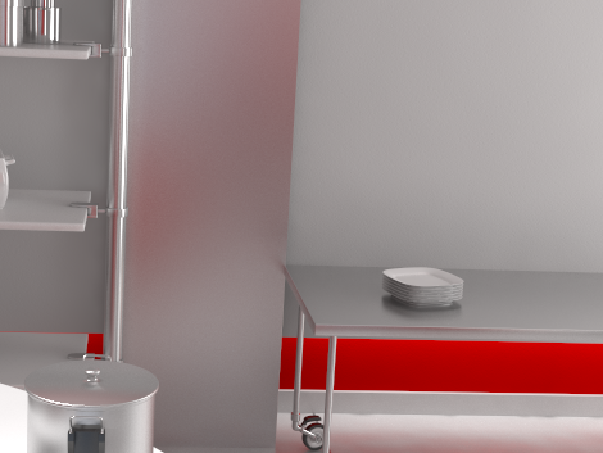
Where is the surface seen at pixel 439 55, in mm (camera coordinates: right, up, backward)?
(477, 593, -3990)

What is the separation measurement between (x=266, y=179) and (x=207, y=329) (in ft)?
1.88

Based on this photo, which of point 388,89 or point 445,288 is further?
point 388,89

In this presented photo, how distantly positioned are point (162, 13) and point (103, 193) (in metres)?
0.66

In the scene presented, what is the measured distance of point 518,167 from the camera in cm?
412

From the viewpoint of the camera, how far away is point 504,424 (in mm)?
4538

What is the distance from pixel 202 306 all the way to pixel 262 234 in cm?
33

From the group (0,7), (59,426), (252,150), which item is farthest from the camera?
(252,150)

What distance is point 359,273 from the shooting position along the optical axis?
3953 millimetres

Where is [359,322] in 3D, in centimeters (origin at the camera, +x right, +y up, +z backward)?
(17, -28, -337)

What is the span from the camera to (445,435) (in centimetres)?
437

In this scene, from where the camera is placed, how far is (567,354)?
463 cm

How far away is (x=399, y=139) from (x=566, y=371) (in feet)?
4.24

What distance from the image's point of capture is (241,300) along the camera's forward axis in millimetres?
4002

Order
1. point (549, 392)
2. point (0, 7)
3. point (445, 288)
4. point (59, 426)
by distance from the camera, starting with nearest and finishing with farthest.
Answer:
point (59, 426)
point (0, 7)
point (445, 288)
point (549, 392)

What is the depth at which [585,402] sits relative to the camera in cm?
466

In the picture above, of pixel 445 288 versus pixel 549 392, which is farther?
pixel 549 392

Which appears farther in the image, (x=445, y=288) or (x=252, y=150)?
(x=252, y=150)

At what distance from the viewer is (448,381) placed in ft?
15.0

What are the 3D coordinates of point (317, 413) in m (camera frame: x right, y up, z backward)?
(0.06, -0.74, -4.50)

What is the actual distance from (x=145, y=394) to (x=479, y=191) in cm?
272

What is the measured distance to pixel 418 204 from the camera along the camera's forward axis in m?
4.10

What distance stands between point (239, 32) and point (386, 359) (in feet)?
4.86
